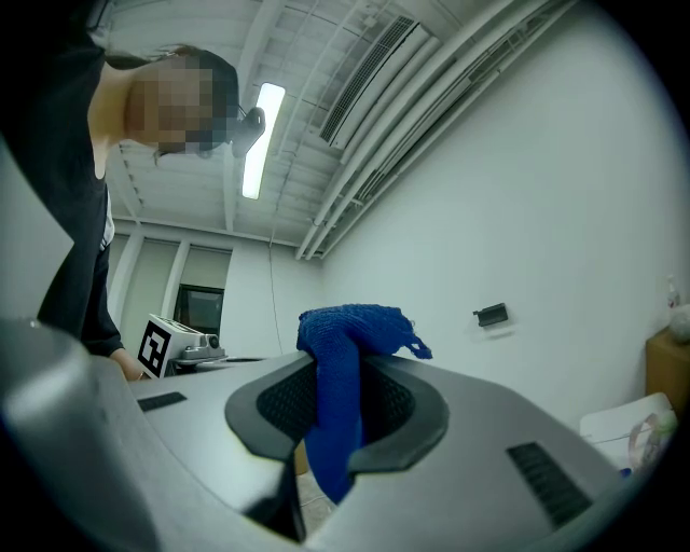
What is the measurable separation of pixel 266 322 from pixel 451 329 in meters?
2.157

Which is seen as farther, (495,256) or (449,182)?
(449,182)

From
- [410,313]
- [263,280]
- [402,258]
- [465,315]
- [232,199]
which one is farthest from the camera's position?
[263,280]

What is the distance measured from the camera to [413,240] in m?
1.320

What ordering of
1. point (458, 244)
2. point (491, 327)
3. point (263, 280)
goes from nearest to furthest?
point (491, 327) < point (458, 244) < point (263, 280)

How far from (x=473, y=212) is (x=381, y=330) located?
4.031 feet

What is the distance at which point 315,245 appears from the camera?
251.6 cm

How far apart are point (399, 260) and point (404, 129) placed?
3.764 feet

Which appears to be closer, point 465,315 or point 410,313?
point 465,315

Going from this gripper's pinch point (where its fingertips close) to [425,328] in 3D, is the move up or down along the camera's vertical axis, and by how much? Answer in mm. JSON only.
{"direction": "down", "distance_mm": 375}

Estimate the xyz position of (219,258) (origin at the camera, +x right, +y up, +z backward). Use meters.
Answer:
(-1.994, 0.210, -2.250)

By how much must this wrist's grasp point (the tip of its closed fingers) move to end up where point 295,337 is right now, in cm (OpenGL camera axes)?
(-67.7, -90.7, -209.3)

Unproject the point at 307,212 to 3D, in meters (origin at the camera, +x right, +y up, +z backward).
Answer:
(-0.541, 0.886, -2.365)

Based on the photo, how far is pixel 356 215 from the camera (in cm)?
201.2

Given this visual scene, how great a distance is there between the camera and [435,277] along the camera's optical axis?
1.108 m

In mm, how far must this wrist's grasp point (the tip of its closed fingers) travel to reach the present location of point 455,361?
1180

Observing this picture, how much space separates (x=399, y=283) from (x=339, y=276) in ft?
3.762

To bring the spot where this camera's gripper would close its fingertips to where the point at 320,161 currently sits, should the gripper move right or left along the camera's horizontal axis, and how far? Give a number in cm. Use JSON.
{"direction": "left", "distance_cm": 25.3}

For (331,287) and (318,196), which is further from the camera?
(331,287)

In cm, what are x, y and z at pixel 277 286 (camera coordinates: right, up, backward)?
(-101.8, -23.1, -241.3)

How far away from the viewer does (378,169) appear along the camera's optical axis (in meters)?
1.516

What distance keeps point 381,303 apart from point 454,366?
2.808 feet

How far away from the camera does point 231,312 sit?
1.909 metres

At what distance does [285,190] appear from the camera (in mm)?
1936

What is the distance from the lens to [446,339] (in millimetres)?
950

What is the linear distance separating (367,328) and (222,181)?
2437 millimetres

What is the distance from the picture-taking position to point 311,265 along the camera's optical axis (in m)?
2.884
